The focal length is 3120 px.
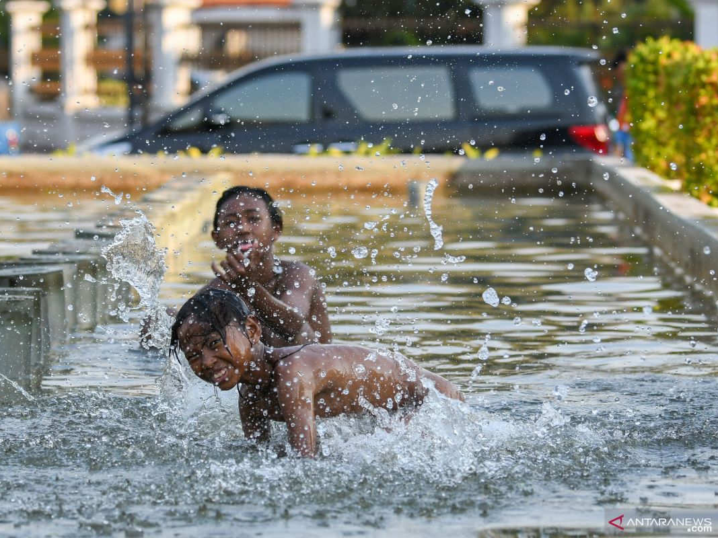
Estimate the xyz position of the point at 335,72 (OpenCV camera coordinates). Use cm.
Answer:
(-25, -208, 3319)

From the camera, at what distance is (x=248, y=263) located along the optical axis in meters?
12.1

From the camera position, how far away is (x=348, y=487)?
9727mm

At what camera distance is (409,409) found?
38.2 ft

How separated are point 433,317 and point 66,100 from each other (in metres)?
49.4

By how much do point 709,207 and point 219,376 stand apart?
42.4 feet

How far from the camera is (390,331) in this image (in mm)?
16203

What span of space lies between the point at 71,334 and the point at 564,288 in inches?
166

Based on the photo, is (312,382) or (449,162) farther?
(449,162)

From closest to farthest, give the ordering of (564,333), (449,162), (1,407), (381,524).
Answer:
(381,524) → (1,407) → (564,333) → (449,162)

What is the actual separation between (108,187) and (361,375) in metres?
20.9

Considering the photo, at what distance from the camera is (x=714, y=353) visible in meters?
15.0

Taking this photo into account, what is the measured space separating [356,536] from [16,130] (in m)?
50.1

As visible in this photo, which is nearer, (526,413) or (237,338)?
(237,338)

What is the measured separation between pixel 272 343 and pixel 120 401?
67 centimetres

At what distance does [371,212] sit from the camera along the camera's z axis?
29062mm

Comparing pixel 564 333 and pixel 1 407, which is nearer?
pixel 1 407

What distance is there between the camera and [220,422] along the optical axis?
12.1 m

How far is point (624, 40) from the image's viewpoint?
73612 mm

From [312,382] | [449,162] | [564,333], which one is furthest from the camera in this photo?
[449,162]

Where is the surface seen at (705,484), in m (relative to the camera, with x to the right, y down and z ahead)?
(1.11, 0.69, 10.01)

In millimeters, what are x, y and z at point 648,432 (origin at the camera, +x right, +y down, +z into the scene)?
(1072, 604, 11560)

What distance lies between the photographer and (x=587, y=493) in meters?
9.73
